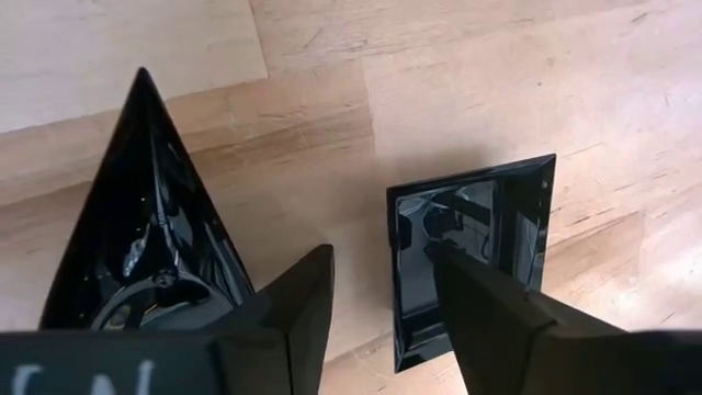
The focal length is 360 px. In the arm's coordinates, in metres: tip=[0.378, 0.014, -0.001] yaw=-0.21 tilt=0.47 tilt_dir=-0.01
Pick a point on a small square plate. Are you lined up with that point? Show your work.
Small square plate: pixel (478, 210)
Where the gripper would land: (386, 263)
Offset right in the image ≈ 0.024 m
Offset up in the image ≈ 0.016 m
Image right, in the arm's axes = (cos(yaw), sin(yaw)) = (cos(-0.21), sin(-0.21)) = (0.978, -0.208)
Image up, in the arm's axes = (-sin(yaw), cos(yaw)) = (0.208, 0.978)
Move = offset right × image right + offset up × image up = 0.024 × (0.978, -0.208) + 0.016 × (0.208, 0.978) = (0.027, 0.011) m
Target = tip + move = (0.378, 0.014) + (0.027, 0.011) = (0.405, 0.025) m
Distance to move = √(0.027² + 0.011²) = 0.029 m
Lined up (within 0.02 m)? 0.029 ≥ 0.02, so no
